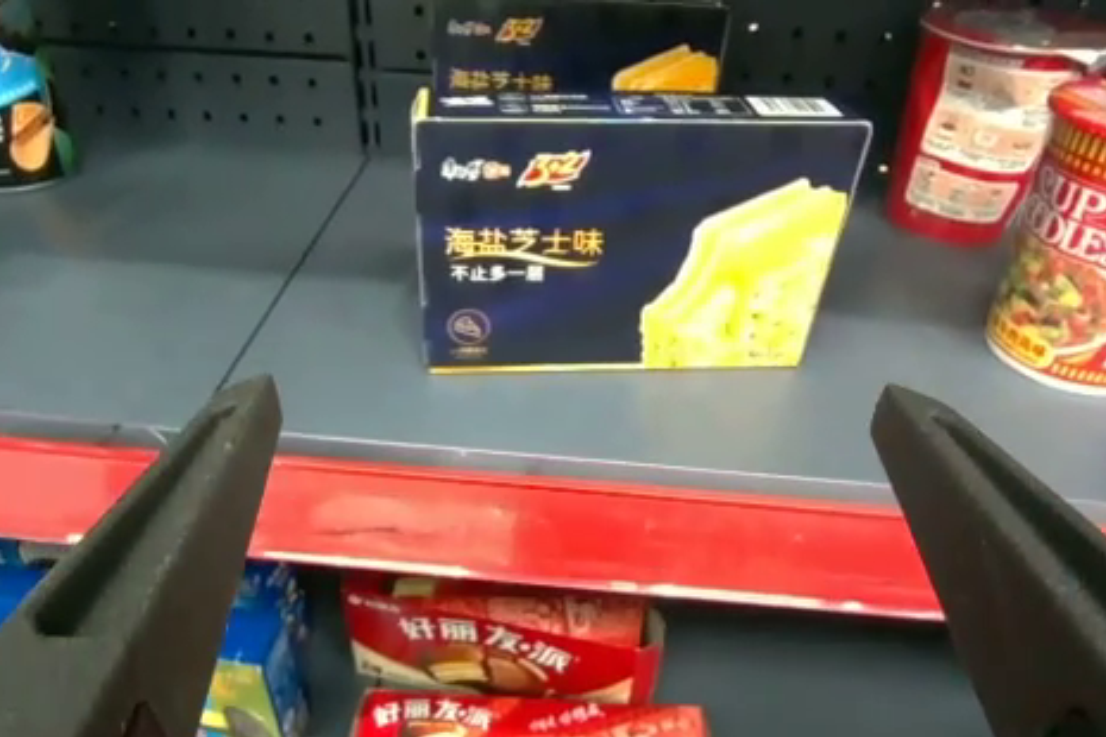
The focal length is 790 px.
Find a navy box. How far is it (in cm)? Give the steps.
Location: (633, 215)
Edges: (417, 230), (840, 230)
Size in pixels = 840 - 417 = 423 px
Actual size: about 16.1 cm
Depth = focal length * actual size / size in pixels = 790 * 16.1 / 423 = 30.1 cm
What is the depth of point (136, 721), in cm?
7.7
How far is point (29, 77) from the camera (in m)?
0.424
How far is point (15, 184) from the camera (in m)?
0.443
